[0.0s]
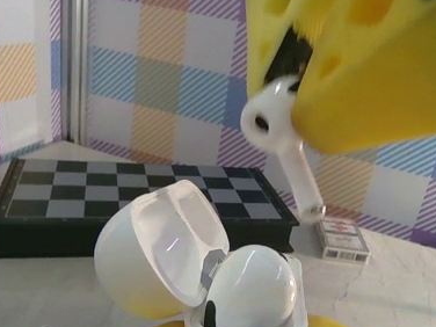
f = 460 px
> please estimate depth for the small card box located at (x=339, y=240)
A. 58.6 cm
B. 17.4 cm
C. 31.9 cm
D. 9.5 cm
A
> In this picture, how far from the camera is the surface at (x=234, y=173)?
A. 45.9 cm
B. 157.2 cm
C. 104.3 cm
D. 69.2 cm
D
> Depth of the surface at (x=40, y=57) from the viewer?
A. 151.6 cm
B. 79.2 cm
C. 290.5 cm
B
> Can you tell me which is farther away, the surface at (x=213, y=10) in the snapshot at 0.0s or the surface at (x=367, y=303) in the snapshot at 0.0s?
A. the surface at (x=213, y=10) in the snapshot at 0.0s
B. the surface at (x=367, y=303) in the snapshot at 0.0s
A
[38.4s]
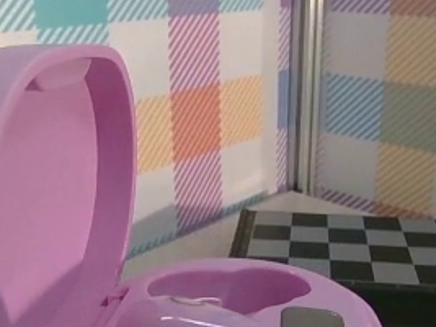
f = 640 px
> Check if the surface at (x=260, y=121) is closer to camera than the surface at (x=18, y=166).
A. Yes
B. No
B
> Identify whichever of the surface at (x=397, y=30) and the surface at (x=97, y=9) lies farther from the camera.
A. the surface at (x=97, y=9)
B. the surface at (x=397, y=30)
B
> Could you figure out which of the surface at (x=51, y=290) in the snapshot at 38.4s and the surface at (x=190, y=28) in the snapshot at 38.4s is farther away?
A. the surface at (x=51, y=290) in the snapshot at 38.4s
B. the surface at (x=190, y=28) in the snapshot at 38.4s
B
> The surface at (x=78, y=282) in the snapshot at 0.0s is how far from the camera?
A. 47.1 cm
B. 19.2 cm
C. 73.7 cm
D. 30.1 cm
A
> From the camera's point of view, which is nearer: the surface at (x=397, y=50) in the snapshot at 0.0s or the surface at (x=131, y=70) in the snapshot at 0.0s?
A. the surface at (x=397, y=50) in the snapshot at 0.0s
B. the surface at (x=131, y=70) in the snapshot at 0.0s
A
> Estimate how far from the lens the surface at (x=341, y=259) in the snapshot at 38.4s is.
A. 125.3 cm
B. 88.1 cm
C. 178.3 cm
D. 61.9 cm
D
